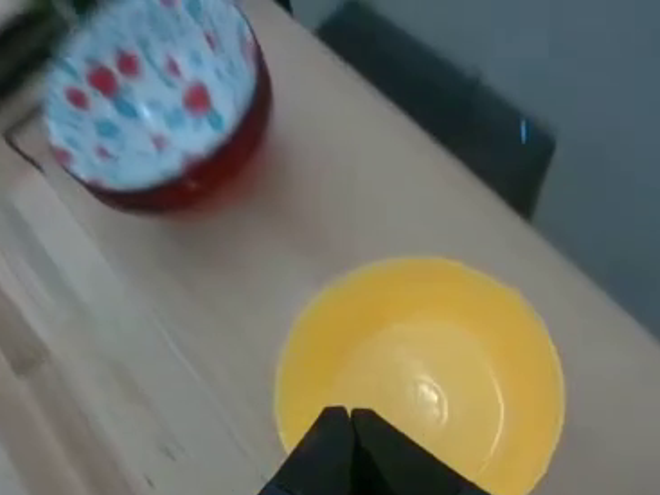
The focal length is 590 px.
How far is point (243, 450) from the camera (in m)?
0.463
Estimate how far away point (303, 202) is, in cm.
34.8
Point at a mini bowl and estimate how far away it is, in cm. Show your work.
Location: (159, 96)
Edge pixels: (45, 105), (270, 105)
Apparent span = 270 - 45 = 225 px
Physical span ≈ 12.2 cm
Depth = focal length · physical span / apparent span = 590 · 12.2 / 225 = 32.0 cm
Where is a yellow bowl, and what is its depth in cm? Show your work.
Location: (419, 342)
Edge pixels: (290, 335), (564, 404)
Apparent span = √((564 - 290)² + (404 - 335)²) = 283 px
Physical span ≈ 11.7 cm
Depth = focal length · physical span / apparent span = 590 · 11.7 / 283 = 24.4 cm
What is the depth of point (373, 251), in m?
0.330
